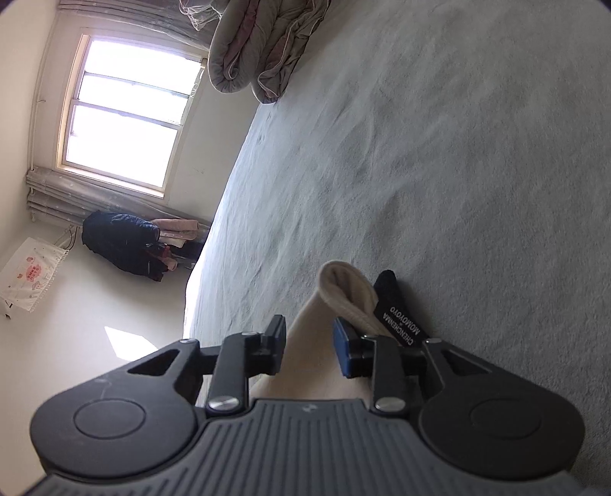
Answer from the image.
The actual distance between the spot at pixel (x=83, y=259) and the spot at pixel (x=132, y=220) is close to 0.728 meters.
Seen from the camera, the spot at pixel (x=483, y=149) lies at a depth of 0.119 meters.
Looking at the spot at pixel (x=83, y=259) and the spot at pixel (x=225, y=389), the one further back is the spot at pixel (x=83, y=259).
The 3D distance between the spot at pixel (x=256, y=253) and the spot at pixel (x=225, y=389) comes to 0.420 meters.
In camera coordinates, the spot at pixel (x=132, y=220) has a depth of 2.174 meters.
From where the picture was taken, the spot at pixel (x=256, y=253) is about 0.477 meters away.
From where the picture was taken, the spot at pixel (x=147, y=264) is about 2.292 meters away.
